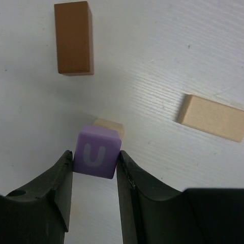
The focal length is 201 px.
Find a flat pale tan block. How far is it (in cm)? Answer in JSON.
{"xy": [215, 118], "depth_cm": 18.2}
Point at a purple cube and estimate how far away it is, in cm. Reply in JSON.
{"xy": [95, 152], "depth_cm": 13.7}
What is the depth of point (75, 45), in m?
0.17
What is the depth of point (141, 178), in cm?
9.0
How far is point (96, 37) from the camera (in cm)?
19.8
